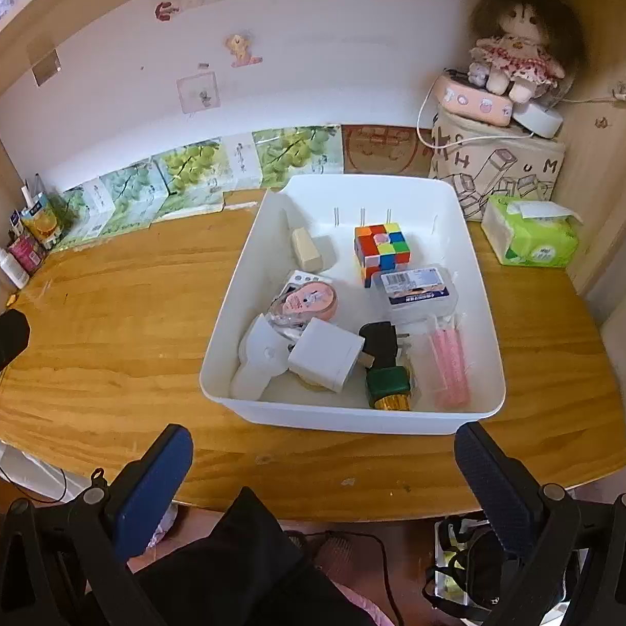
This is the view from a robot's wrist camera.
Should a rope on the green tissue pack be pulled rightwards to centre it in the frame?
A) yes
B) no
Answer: B
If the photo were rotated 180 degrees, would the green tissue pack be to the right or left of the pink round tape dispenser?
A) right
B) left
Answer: B
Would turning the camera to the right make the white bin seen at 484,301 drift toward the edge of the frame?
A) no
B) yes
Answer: A
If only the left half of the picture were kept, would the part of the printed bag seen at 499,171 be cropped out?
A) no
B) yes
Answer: B
